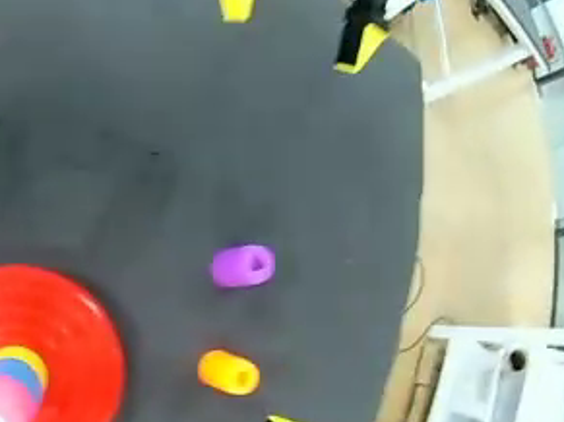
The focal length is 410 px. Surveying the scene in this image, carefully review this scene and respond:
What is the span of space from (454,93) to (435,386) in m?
1.426

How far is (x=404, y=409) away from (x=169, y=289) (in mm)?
1498

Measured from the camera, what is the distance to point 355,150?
475mm

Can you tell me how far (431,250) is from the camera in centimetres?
167.5

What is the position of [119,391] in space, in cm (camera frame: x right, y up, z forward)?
(-12.1, -14.1, 27.7)

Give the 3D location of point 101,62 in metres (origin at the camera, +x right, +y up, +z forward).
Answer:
(-0.155, 0.145, 0.342)

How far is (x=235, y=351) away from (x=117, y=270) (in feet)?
0.429

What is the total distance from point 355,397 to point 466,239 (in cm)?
164.1

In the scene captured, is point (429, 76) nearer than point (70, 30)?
No

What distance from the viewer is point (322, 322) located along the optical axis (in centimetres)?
41.2

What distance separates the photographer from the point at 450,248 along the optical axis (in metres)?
1.761

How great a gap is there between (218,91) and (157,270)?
7.36 inches

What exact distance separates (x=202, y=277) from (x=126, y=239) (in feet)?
0.245

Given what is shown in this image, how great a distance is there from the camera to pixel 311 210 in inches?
16.77

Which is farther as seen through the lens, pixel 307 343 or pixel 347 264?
pixel 347 264

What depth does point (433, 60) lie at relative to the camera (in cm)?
193.9

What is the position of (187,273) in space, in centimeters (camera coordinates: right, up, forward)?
(-8.2, -5.5, 34.5)

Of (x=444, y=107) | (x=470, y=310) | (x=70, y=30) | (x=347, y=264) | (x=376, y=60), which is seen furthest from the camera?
(x=444, y=107)

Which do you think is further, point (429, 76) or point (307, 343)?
point (429, 76)

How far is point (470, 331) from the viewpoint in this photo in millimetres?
1533

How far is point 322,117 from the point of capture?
458 mm

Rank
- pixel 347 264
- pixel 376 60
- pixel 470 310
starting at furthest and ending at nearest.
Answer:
1. pixel 470 310
2. pixel 376 60
3. pixel 347 264

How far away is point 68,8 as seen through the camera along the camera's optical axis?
33.6cm
